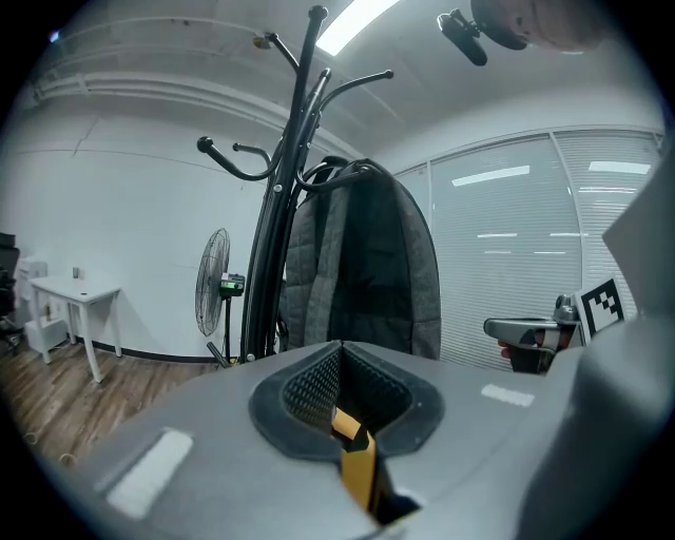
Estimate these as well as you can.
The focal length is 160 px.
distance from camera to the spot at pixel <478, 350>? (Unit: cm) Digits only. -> 76.1
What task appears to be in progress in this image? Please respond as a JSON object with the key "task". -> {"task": "handling a bag at a rack, either hanging it up or taking it down"}
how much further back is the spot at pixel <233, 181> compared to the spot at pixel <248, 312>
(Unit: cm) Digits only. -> 113.2
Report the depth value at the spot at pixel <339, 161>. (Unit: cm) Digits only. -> 23.7
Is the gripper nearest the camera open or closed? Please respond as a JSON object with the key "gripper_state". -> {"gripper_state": "closed"}
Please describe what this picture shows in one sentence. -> A fisheye view over a grey gripper shows a dark grey backpack on a black coat rack in a white-walled room, with a fan and a white table to the left and another handheld device bearing a black-and-white marker to the right.
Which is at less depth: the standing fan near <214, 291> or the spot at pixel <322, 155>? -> standing fan near <214, 291>
